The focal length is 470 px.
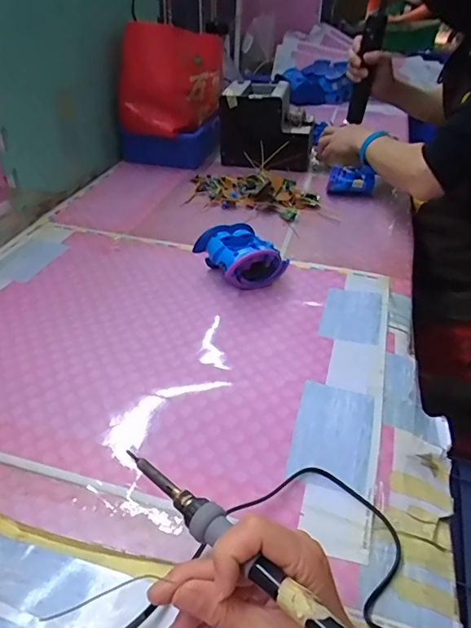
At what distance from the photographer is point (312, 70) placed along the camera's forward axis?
138.6 centimetres

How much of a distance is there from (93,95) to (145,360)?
0.589 meters

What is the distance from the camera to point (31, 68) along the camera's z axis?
0.693 metres

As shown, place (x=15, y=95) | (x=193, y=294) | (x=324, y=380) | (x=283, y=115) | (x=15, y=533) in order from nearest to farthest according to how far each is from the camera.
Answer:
1. (x=15, y=533)
2. (x=324, y=380)
3. (x=193, y=294)
4. (x=15, y=95)
5. (x=283, y=115)

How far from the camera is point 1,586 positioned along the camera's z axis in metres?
0.343

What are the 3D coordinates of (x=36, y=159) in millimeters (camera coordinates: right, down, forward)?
(-315, -244, 752)

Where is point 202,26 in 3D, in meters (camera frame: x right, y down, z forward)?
(-0.089, -0.773, 1.279)

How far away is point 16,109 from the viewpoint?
68.9cm

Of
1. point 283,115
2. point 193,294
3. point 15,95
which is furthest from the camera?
point 283,115

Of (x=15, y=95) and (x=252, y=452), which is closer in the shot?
(x=252, y=452)

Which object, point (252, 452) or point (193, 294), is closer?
point (252, 452)

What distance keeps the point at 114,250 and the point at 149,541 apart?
17.35 inches

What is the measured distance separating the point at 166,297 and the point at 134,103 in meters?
0.472

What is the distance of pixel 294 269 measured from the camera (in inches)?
26.42

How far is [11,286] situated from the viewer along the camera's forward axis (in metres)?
0.620

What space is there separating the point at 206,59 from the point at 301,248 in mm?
446

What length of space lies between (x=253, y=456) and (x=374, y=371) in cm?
16.4

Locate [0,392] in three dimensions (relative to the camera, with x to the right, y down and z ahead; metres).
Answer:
(-0.237, 0.079, 0.478)

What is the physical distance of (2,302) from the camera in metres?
0.591

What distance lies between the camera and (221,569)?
252 millimetres

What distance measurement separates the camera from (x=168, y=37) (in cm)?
82.3

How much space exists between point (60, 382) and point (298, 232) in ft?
1.407

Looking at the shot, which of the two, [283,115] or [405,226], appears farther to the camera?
[283,115]
